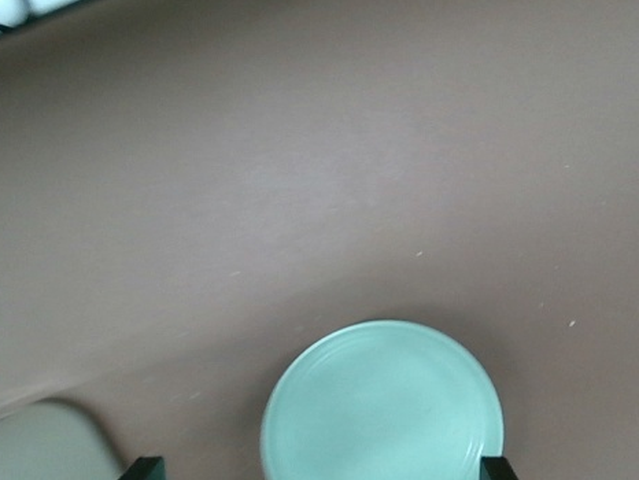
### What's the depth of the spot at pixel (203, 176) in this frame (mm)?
About 450 mm

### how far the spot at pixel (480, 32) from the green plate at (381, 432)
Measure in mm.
About 348 mm

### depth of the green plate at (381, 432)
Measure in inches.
About 17.5 in

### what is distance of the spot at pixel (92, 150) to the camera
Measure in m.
About 0.451 m

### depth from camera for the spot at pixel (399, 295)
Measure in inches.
About 17.6 in

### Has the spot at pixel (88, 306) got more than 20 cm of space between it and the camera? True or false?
True

